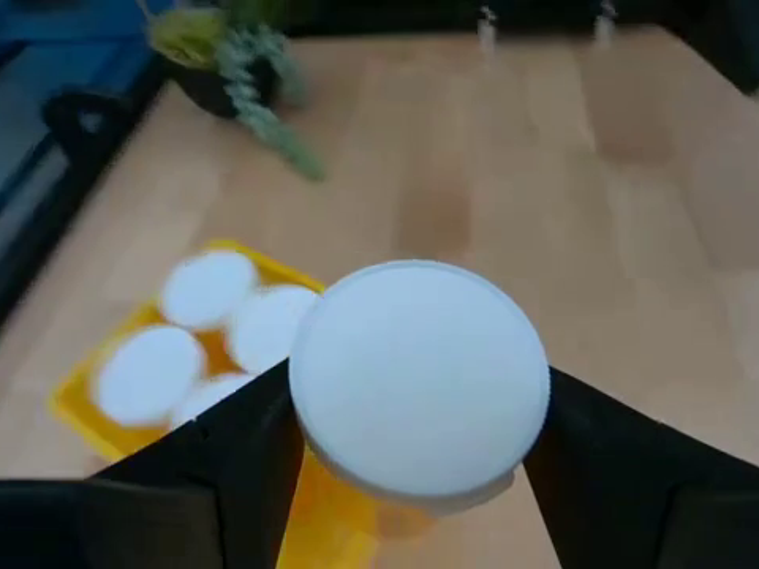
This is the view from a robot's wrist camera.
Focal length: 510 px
Query: Before I do anything, I need to know how wide the pill bottle is. (in mm) A rough figure will do.
Result: 43
Query: Tell me how far into the scene the pill bottle sits, measured from the camera. (in mm) A rough figure will do.
Result: 84
